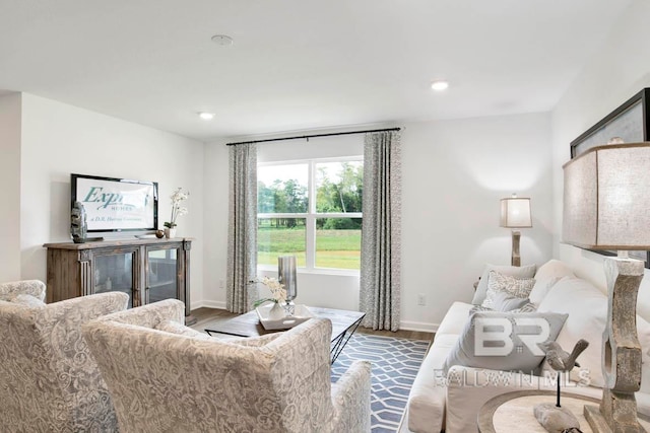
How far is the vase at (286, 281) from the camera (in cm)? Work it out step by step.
Opposite edges: (287, 255), (287, 303)
True size ≈ 40.3 cm
Size in the image = 303 − 255 = 48 px
Focal length ≈ 380 px
Distance from the camera = focal length × true size / size in the image = 380 × 40.3 / 48 = 319.0 cm
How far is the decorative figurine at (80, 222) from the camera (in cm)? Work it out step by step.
Opposite edges: (79, 201), (79, 243)
True size ≈ 39.6 cm
Size in the image = 243 − 201 = 42 px
Distance from the camera = focal length × true size / size in the image = 380 × 39.6 / 42 = 358.3 cm
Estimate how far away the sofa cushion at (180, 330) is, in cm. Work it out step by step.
Opposite edges: (157, 325), (212, 337)
True size ≈ 21.9 cm
Size in the image = √((212 − 157)² + (337 − 325)²) = 56 px
Distance from the camera = focal length × true size / size in the image = 380 × 21.9 / 56 = 148.6 cm
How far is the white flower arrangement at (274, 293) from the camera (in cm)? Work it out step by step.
Opposite edges: (254, 302), (285, 302)
True size ≈ 23.2 cm
Size in the image = 285 − 254 = 31 px
Distance from the camera = focal length × true size / size in the image = 380 × 23.2 / 31 = 284.4 cm
